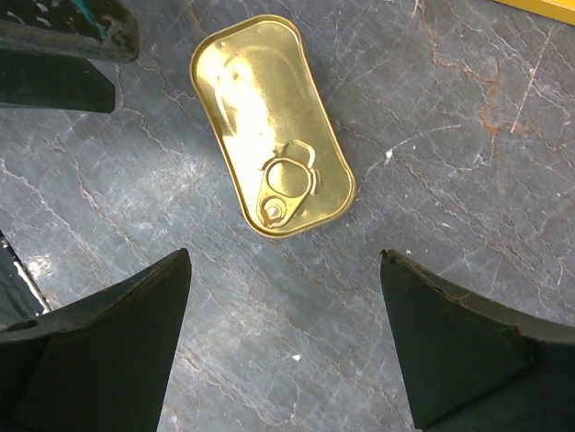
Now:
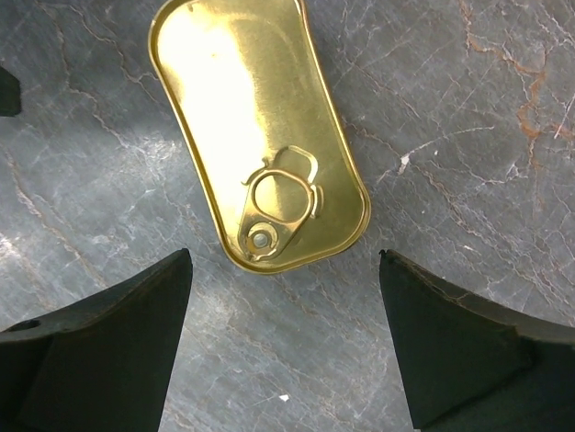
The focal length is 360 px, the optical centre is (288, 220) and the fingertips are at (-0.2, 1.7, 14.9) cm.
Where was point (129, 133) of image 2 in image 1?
[168, 140]
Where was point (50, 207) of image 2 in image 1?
[106, 200]
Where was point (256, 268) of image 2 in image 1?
[271, 233]
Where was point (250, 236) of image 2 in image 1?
[265, 209]
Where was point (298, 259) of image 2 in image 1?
[303, 225]
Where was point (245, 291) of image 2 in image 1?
[262, 266]
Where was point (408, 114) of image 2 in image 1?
[389, 117]
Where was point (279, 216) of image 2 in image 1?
[287, 193]
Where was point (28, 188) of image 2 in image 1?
[90, 186]
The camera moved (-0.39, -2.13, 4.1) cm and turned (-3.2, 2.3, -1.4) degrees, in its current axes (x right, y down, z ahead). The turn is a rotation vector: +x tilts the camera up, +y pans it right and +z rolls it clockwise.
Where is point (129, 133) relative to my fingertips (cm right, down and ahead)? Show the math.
Match in image 1: (168, 140)
Lens distortion: small
Without the rotation = (168, 140) rotated by (3.2, -2.3, 1.4) degrees = (152, 114)
Parallax in x = 152 − 129 = 23 px
Pixels from centre = 152 − 288 = -136 px
Depth = (focal length × move right − pixels from centre × move ahead) ÷ parallax = (360 × (-0.39) − (-136) × 4.1) ÷ 23 = (-140.4 − (-557.6)) ÷ 23 = 417.2 ÷ 23 = 18.1 cm
Right of the camera = (x − centre x) × depth ÷ focal length = (129 − 288) × 18.1 ÷ 360 = -8.0 cm
Down from the camera = (y − centre y) × depth ÷ focal length = (133 − 220) × 18.1 ÷ 360 = -4.4 cm
From the fingertips = (right, down, depth) − fingertips = (-8.0, -4.4, 18.1) − (-0.2, 1.7, 14.9) = (-7.8, -6.1, 3.2) cm
Between the fingers? no
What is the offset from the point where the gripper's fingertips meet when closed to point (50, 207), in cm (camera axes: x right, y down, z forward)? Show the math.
Match in image 1: (106, 200)
Lens distortion: small
Without the rotation = (106, 200) rotated by (3.2, -2.3, 1.4) degrees = (87, 174)
Parallax in x = 87 − 50 = 37 px
Pixels from centre = 87 − 288 = -201 px
Depth = (focal length × move right − pixels from centre × move ahead) ÷ parallax = (360 × (-0.39) − (-201) × 4.1) ÷ 37 = (-140.4 − (-824.1)) ÷ 37 = 683.7 ÷ 37 = 18.5 cm
Right of the camera ≈ -12.4 cm
Down from the camera ≈ -0.7 cm
From the fingertips = (right, down, depth) − fingertips = (-12.4, -0.7, 18.5) − (-0.2, 1.7, 14.9) = (-12.2, -2.4, 3.6) cm
Between the fingers? no
